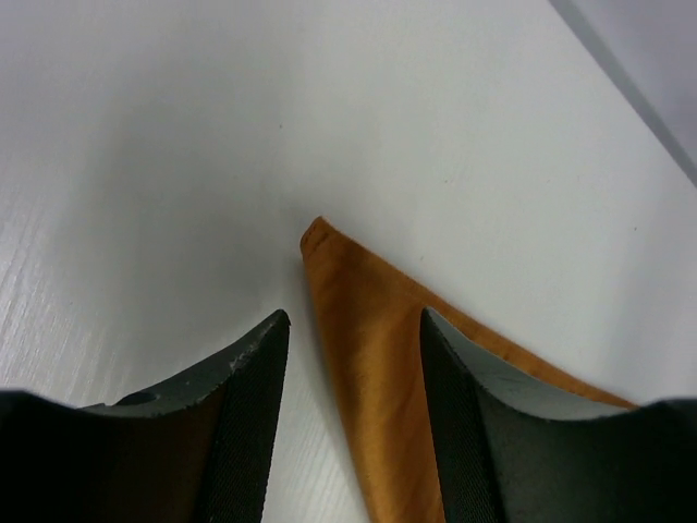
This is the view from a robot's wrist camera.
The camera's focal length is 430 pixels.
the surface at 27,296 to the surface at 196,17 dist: 97 millimeters
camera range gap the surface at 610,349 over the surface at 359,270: 137 millimeters
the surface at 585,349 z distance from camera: 286 millimeters
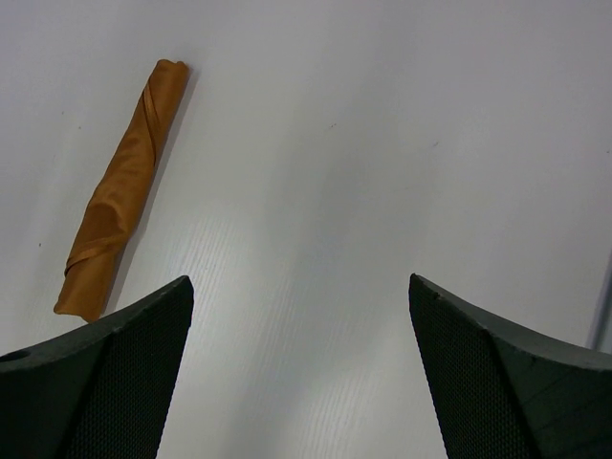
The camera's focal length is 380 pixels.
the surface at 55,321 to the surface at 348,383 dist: 318 millimeters
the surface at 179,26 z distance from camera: 414 millimeters
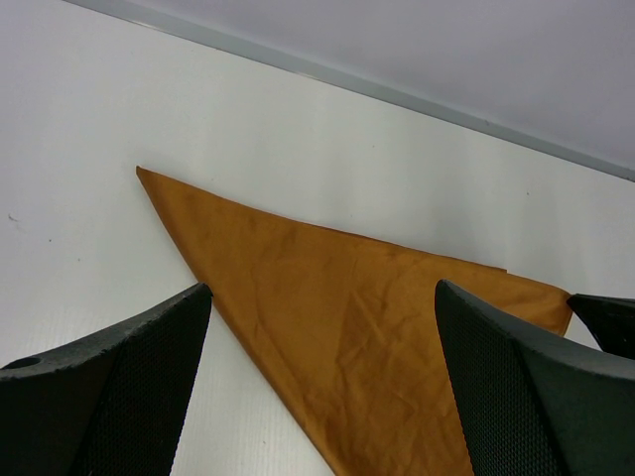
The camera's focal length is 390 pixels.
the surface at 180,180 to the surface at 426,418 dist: 373 millimeters
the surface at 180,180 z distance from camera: 391 millimeters
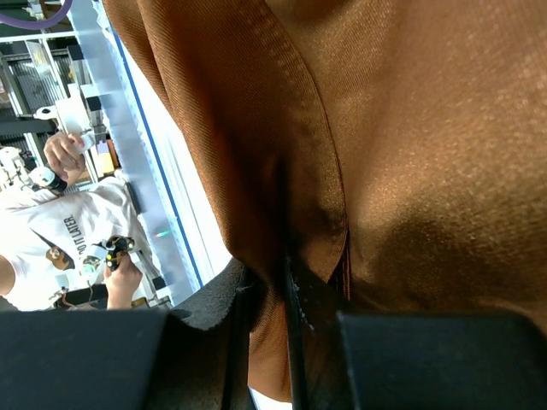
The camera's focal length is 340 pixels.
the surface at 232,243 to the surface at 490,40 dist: 87 millimeters
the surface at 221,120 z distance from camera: 110 millimeters
